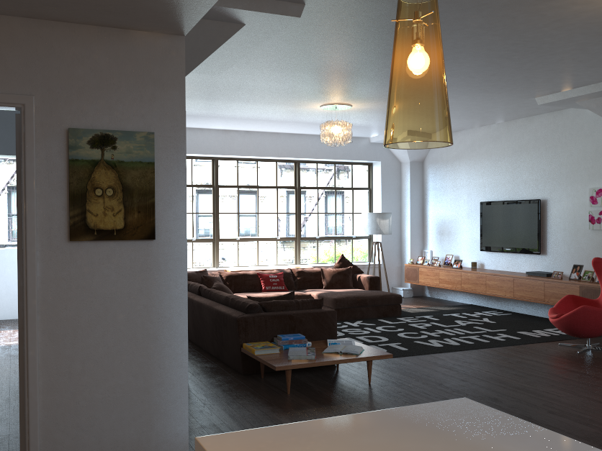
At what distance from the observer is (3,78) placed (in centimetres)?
328

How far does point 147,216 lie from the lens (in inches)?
140

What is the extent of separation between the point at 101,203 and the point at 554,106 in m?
7.20

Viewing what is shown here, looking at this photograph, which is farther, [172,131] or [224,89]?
[224,89]

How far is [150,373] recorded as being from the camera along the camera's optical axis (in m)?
3.59

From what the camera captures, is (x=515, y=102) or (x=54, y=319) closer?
(x=54, y=319)

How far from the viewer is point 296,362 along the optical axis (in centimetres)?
526

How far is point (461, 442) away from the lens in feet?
5.41

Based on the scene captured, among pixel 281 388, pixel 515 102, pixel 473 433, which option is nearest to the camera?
pixel 473 433

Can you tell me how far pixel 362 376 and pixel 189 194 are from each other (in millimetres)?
5949

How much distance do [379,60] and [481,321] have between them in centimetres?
439

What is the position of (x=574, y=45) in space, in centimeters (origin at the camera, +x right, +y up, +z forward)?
(244, 161, 572)

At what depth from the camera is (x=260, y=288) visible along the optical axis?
9.95 m

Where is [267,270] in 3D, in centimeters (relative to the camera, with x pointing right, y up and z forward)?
(-54, -73, 1024)

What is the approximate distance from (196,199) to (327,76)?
474cm

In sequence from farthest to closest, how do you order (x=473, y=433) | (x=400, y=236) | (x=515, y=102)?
(x=400, y=236), (x=515, y=102), (x=473, y=433)

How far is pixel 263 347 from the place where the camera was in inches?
222

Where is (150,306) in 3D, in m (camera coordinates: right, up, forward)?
(-0.85, -0.45, 3.59)

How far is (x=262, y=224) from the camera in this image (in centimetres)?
1148

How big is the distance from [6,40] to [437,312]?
786 centimetres

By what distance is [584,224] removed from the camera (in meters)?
8.72

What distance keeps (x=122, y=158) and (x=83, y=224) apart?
42cm

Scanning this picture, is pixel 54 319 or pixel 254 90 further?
pixel 254 90
